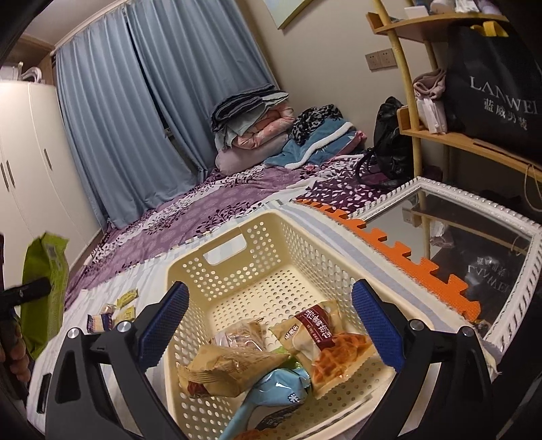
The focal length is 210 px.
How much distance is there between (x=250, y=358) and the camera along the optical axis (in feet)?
0.450

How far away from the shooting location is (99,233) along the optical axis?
4.255 ft

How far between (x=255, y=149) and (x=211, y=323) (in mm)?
1241

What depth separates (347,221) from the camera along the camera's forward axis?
0.405 metres

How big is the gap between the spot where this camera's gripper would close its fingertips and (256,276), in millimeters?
220

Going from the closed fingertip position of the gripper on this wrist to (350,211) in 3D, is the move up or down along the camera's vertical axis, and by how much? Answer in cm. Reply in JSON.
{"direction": "up", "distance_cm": 7.1}

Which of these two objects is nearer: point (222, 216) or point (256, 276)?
point (256, 276)

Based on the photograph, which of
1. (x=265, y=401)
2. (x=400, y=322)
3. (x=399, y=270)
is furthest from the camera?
(x=399, y=270)

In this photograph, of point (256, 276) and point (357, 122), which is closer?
point (256, 276)

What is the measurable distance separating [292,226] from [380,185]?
1.802 ft

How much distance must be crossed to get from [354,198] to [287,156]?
723 mm

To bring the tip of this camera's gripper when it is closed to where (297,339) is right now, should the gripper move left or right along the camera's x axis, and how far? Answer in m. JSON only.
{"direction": "right", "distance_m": 0.024}

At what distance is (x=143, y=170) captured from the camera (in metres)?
1.415

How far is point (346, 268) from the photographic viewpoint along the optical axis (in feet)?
0.573

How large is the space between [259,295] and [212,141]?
1.578 meters

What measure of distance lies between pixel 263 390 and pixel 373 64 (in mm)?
1119

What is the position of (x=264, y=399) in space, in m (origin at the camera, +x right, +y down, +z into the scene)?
(-0.005, 0.125, 0.109)

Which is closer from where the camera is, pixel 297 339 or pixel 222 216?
pixel 297 339

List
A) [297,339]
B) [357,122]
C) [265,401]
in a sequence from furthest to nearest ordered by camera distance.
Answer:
[357,122] > [297,339] > [265,401]

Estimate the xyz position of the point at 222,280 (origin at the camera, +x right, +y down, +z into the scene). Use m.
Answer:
(-0.078, 0.094, 0.323)

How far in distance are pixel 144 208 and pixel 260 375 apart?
1751mm

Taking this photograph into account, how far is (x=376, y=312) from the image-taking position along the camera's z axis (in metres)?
0.080

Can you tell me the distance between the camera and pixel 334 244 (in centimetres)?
34.9

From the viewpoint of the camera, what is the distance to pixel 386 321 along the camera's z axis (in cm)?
7.1

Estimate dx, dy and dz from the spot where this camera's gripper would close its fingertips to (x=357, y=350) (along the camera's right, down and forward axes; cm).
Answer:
(7.5, 7.6, 1.7)

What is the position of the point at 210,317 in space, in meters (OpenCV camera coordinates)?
(-0.096, 0.153, 0.302)

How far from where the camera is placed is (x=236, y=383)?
10.5 centimetres
